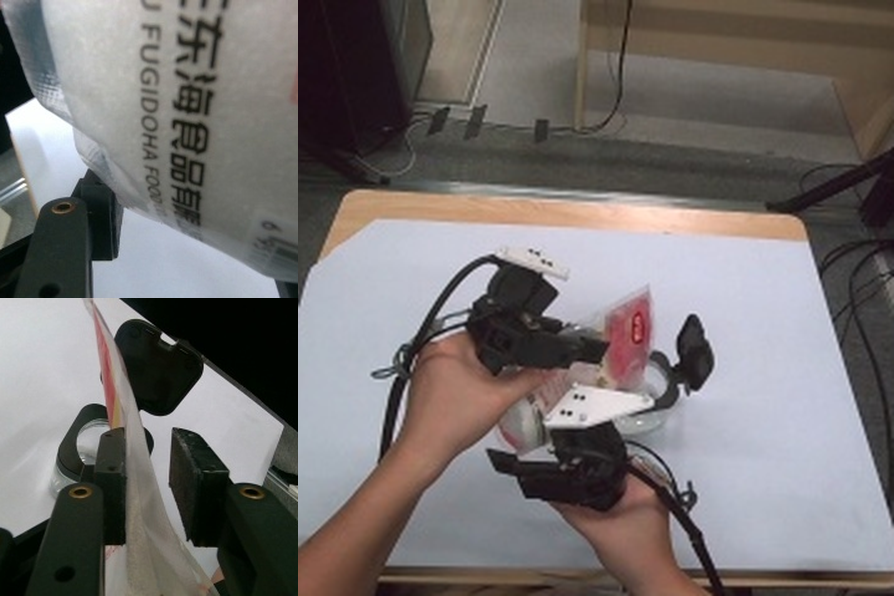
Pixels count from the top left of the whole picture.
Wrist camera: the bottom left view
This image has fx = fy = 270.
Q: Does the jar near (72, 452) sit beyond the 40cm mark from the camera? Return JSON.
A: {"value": false}
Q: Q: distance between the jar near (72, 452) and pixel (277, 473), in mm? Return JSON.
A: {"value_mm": 1366}
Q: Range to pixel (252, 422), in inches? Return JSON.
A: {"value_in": 17.4}
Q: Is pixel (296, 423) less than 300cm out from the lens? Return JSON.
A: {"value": true}
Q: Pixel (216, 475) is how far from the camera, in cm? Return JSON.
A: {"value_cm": 8.0}
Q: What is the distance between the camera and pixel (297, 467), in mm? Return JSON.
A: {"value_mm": 1442}
